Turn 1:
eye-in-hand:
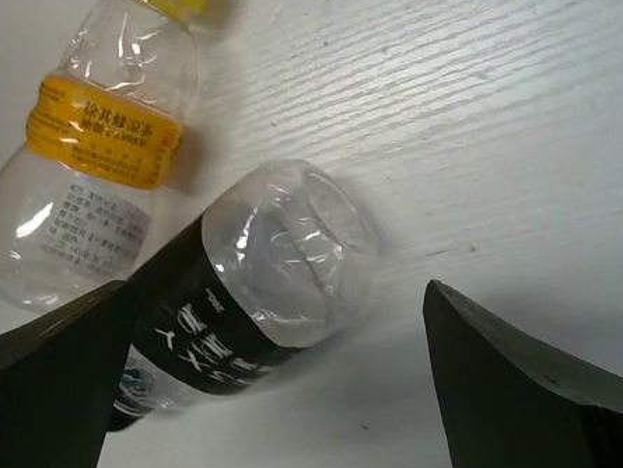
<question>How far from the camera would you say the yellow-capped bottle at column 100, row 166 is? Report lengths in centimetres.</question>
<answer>19.4 cm</answer>
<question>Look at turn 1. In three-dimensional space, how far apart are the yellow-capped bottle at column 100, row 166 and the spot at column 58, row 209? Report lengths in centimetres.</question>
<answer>2.1 cm</answer>
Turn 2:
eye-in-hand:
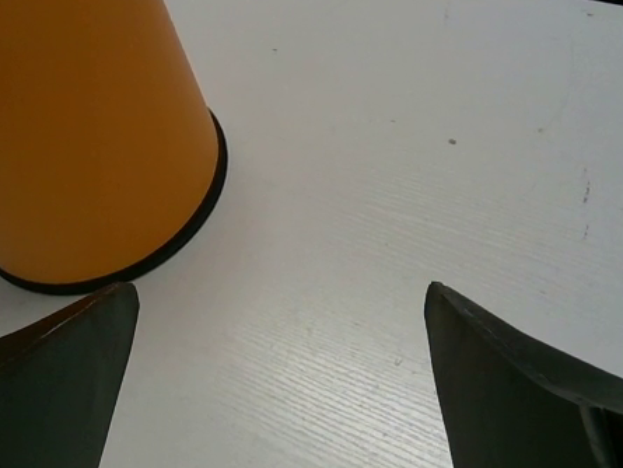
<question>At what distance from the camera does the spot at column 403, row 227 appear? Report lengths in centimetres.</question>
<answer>42.5 cm</answer>
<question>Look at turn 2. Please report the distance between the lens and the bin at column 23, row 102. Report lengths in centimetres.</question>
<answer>28.5 cm</answer>
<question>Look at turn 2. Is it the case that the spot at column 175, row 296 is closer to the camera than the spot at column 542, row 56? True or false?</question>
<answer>true</answer>
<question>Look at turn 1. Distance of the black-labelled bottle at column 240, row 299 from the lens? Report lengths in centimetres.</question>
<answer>17.1 cm</answer>
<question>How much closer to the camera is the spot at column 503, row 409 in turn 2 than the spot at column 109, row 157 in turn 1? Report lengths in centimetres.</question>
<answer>10.0 cm</answer>
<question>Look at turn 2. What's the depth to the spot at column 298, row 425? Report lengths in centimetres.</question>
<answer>35.7 cm</answer>
